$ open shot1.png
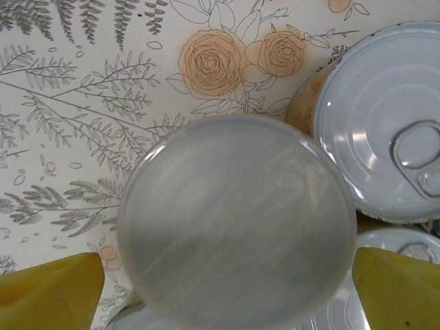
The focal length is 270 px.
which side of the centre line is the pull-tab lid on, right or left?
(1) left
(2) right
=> 2
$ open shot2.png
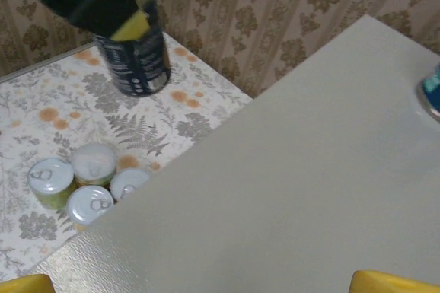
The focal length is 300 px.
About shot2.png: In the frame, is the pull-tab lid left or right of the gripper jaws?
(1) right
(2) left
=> 2
